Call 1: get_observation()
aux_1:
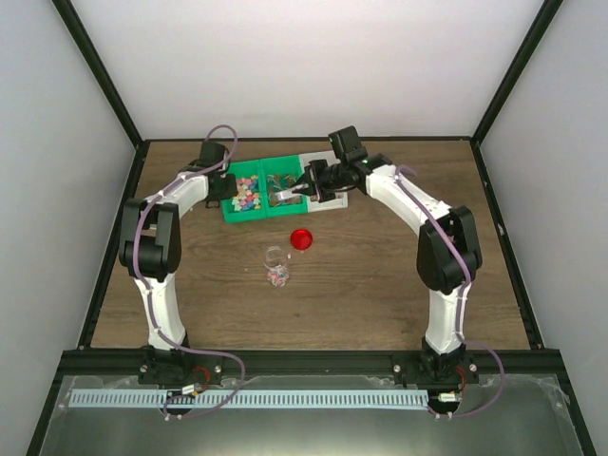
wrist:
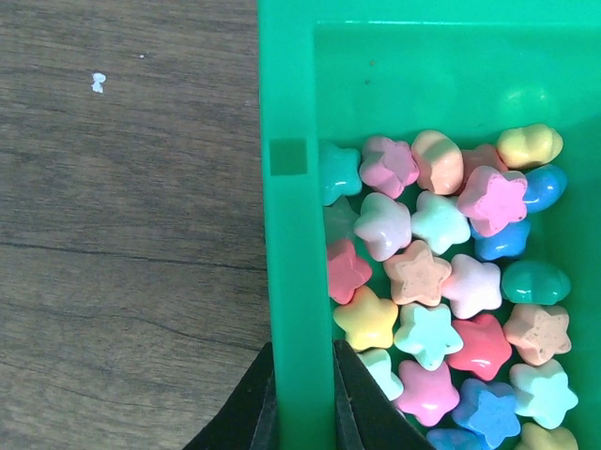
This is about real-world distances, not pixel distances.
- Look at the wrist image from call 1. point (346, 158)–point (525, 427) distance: 4.6 inches
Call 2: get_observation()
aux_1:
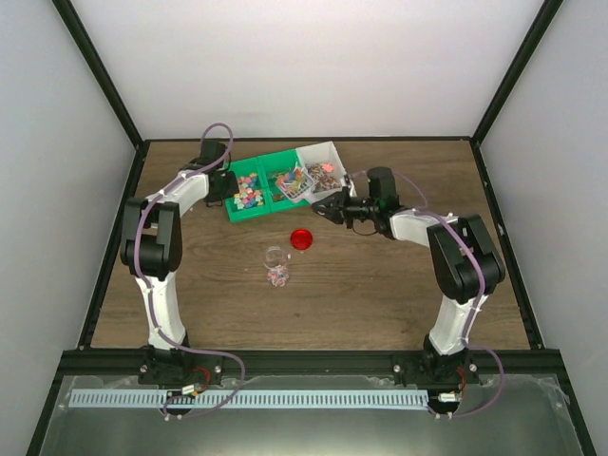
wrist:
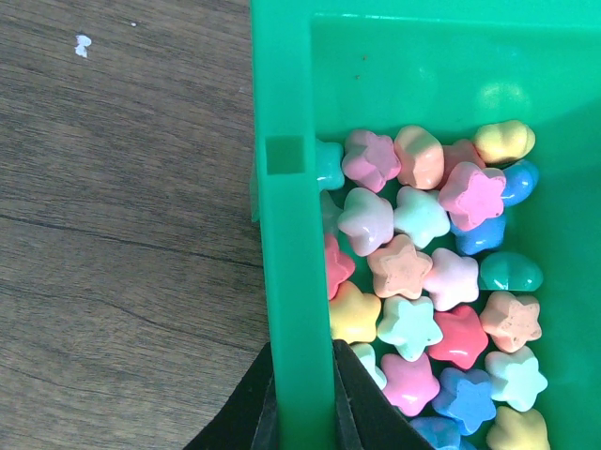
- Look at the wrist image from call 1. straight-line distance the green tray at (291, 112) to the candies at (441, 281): 3.5 inches
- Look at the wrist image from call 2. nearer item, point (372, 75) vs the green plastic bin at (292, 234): The green plastic bin at (292, 234)
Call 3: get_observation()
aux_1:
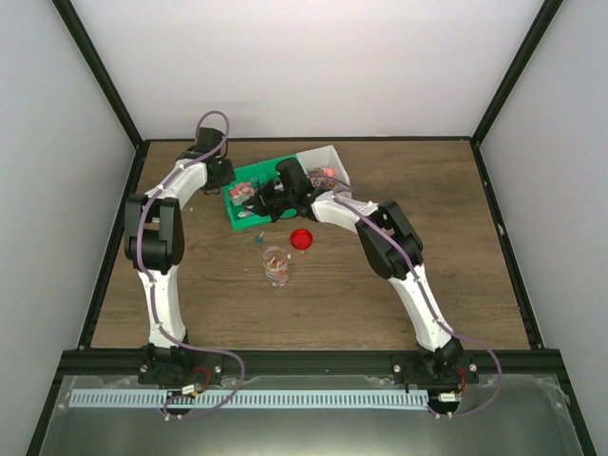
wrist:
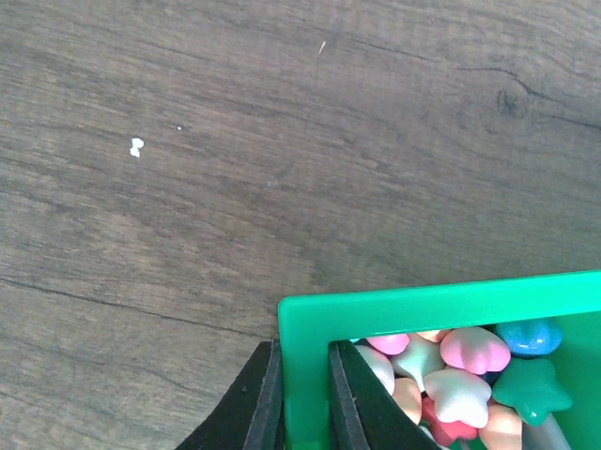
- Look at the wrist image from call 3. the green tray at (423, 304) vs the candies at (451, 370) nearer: The green tray
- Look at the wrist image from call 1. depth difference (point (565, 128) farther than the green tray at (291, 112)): 2.4 inches
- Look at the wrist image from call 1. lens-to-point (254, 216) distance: 5.7 inches
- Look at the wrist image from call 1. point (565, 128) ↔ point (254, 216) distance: 4.6 inches
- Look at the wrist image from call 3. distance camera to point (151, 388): 5.9 inches
